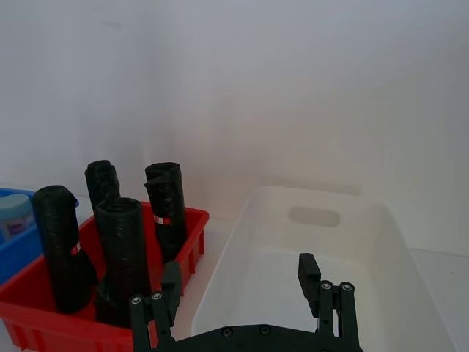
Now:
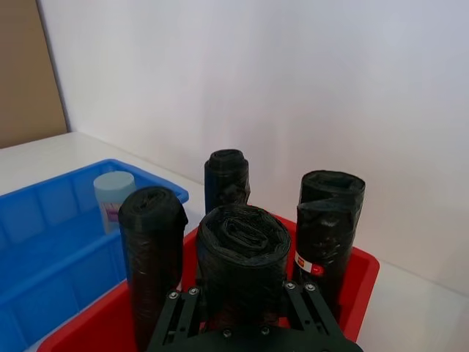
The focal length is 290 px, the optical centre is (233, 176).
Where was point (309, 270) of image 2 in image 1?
[162, 222]
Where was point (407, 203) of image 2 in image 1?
[228, 179]
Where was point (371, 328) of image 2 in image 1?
[215, 257]
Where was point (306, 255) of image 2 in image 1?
[158, 214]
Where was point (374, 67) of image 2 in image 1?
[190, 98]
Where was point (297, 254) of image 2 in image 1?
[154, 216]
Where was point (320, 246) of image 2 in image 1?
[163, 205]
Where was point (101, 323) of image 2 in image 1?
[26, 282]
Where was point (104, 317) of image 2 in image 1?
[27, 278]
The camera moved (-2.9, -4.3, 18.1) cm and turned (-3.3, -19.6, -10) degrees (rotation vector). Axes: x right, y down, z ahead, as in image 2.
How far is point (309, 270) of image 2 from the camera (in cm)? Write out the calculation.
Same point in image 1: (162, 222)
Lens distortion: small
Corrected for the turn = (162, 222) rotated by (3.3, 19.6, 10) degrees = (257, 200)
Parallax in y = 200 - 270 = -70 px
Pixels from centre = 200 - 176 = 24 px
Depth = (focal length × move down - pixels from centre × move ahead) / parallax = (290 × (-4.3) - 24 × 18.1) / (-70) = (-1247 - 434.4) / (-70) = -1681.4 / (-70) = 24.0 cm
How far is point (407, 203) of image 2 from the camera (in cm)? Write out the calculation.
Same point in image 1: (228, 179)
Lens distortion: small
Corrected for the turn = (228, 179) rotated by (3.3, 19.6, 10) degrees = (331, 170)
Parallax in x = 331 - 407 = -76 px
Pixels from centre = 331 - 233 = 98 px
Depth = (focal length × move right - pixels from centre × move ahead) / parallax = (290 × (-2.9) - 98 × 18.1) / (-76) = (-841 - 1773.8) / (-76) = -2614.8 / (-76) = 34.4 cm
